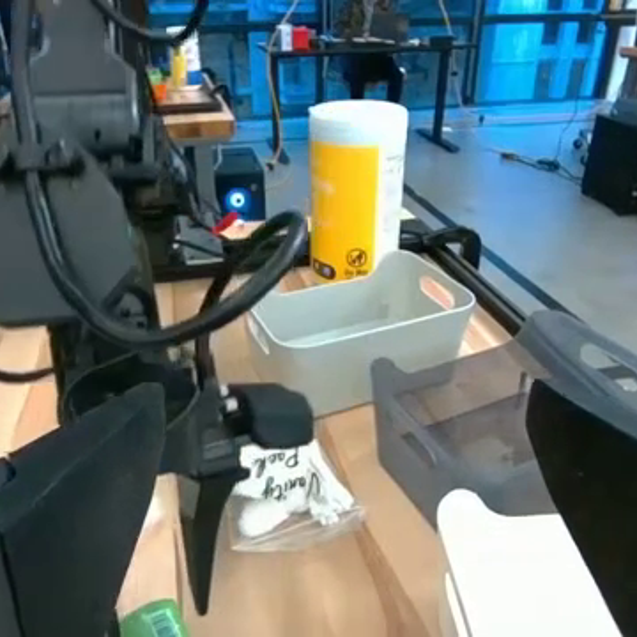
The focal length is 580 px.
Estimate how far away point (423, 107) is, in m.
5.132
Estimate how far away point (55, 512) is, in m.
0.068
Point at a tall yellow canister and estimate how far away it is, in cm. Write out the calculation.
Position in the image: (356, 126)
Opposite edges: (312, 190), (402, 190)
Apparent size = 402 - 312 = 90 px
Actual size ≈ 10.0 cm
Depth = focal length · actual size / apparent size = 580 · 10.0 / 90 = 64.4 cm
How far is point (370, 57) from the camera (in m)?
4.521
